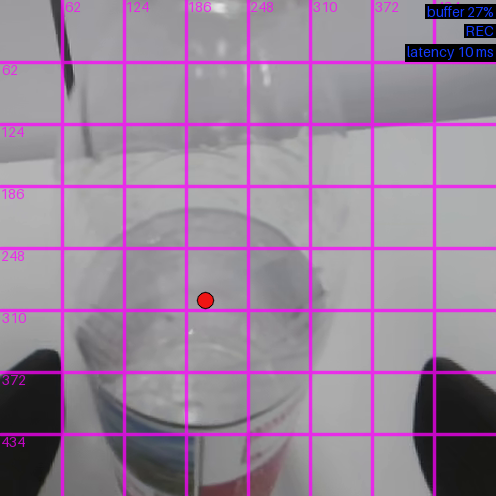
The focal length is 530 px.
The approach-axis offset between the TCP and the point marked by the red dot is 16 centimetres.
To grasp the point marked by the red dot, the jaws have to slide left.
